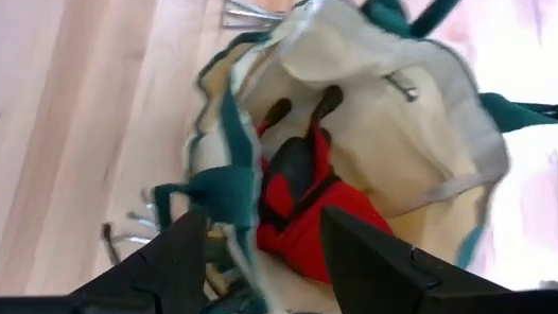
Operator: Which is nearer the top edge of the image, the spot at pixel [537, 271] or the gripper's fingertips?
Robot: The gripper's fingertips.
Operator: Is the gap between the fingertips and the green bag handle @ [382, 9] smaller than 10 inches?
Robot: Yes.
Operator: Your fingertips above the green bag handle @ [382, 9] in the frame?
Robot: No.
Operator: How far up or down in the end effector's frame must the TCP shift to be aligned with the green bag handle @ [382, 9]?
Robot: 2.8 inches up.
